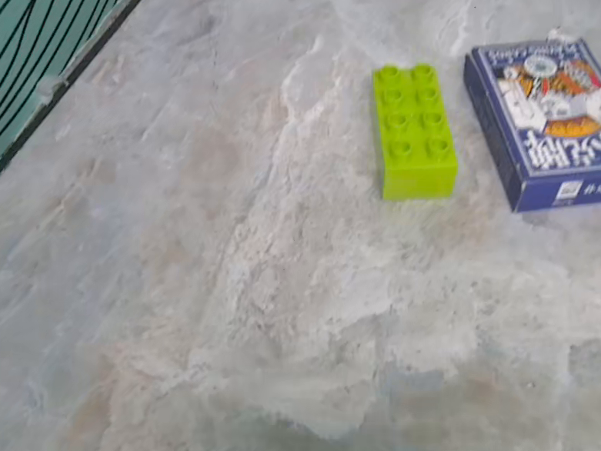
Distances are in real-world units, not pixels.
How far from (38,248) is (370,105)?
176mm

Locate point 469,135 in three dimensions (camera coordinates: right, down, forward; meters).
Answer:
(0.087, -0.042, 0.264)

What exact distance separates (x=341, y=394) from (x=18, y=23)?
0.29m

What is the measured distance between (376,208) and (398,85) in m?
0.06

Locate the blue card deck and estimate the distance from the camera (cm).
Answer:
[559,122], 23.7 cm

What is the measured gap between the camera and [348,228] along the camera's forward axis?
0.766 ft

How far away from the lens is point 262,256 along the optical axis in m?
0.23

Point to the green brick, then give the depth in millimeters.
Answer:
(414, 130), 243 millimeters

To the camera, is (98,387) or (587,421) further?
(98,387)

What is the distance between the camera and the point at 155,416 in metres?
0.19

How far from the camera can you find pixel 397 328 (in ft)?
0.66

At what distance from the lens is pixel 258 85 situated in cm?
30.2

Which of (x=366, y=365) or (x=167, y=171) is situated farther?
(x=167, y=171)

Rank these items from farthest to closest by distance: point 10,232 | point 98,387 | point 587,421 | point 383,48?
point 383,48 → point 10,232 → point 98,387 → point 587,421

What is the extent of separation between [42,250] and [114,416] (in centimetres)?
9.3

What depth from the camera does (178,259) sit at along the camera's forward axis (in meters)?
0.23

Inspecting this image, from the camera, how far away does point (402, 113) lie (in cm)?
25.1

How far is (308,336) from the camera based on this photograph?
20.2 cm

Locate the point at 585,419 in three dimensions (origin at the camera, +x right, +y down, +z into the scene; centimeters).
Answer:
(10.2, 6.5, 17.3)
